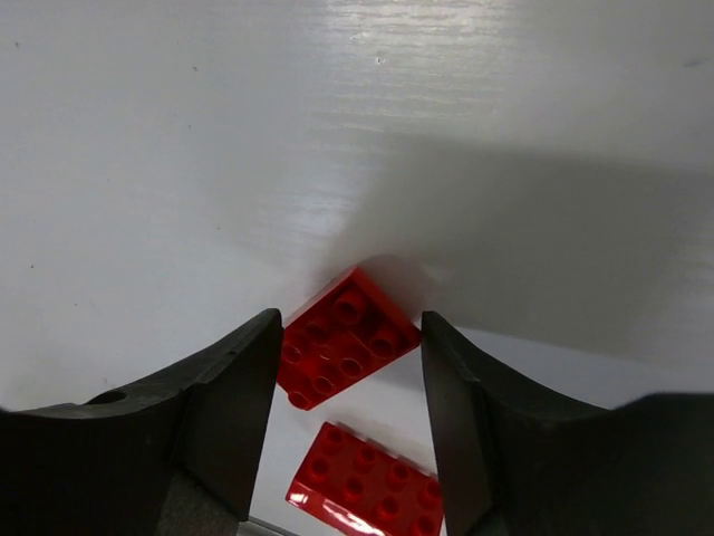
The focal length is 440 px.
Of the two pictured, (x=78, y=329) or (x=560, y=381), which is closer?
(x=560, y=381)

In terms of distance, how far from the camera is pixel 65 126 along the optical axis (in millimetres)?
171

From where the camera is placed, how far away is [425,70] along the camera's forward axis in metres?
0.116

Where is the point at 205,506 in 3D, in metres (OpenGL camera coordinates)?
(-0.031, -0.047, -0.084)

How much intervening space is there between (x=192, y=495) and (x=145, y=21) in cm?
13.9

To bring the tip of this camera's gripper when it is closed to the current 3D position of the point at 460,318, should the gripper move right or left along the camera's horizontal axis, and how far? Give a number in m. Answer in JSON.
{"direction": "right", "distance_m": 0.038}

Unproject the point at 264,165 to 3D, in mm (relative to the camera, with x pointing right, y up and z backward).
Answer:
(-34, 33, -148)

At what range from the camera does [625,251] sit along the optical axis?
0.394ft

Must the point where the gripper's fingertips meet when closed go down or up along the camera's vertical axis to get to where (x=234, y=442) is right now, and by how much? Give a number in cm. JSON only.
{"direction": "down", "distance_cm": 2.2}

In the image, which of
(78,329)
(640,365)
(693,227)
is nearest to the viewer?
(693,227)

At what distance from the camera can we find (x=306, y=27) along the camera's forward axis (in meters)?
0.122

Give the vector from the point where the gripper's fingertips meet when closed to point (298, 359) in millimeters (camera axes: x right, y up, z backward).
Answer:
(-18, -14, -3)

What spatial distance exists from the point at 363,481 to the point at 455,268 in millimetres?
102

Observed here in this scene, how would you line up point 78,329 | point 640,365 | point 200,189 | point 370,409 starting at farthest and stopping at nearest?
point 78,329 → point 370,409 → point 200,189 → point 640,365

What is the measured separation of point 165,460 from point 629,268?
122 millimetres

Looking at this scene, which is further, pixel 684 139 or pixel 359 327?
pixel 359 327

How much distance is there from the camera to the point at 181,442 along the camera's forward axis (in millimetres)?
73

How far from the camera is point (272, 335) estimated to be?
0.138 m

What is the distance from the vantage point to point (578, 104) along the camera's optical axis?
0.353 feet

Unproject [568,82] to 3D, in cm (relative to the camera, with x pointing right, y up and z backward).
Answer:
(4.9, 4.5, -10.6)

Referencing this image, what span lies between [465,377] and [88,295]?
0.683 ft

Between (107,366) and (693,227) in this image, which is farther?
(107,366)

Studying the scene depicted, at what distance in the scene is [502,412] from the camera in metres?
0.065

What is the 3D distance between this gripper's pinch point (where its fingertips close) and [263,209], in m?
0.050

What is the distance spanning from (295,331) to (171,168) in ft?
0.252

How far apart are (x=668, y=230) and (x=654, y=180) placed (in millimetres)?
15

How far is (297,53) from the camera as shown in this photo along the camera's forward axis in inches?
4.95
